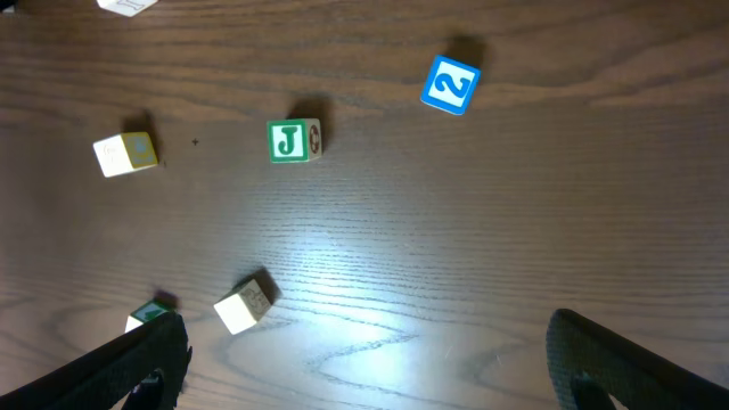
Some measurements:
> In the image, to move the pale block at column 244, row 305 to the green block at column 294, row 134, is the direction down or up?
up
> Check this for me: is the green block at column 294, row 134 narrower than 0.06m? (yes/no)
Yes
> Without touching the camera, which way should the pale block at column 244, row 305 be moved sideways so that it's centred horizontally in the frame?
right
